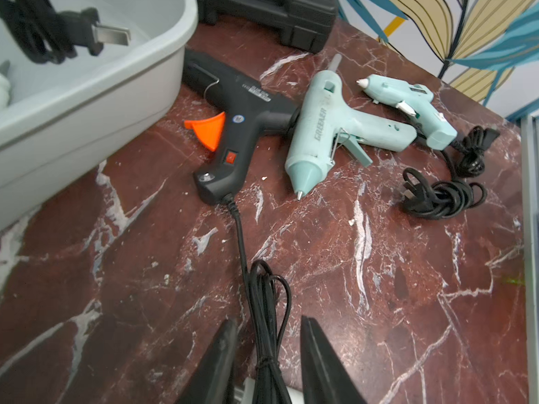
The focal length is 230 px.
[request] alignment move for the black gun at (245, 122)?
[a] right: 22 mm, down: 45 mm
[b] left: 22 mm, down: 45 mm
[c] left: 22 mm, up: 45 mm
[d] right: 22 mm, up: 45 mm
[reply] c
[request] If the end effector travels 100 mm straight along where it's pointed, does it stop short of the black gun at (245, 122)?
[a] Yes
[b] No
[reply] a
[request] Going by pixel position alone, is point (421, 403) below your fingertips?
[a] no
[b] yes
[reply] b
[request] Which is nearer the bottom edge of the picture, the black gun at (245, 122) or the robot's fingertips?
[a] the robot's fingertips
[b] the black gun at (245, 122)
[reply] a
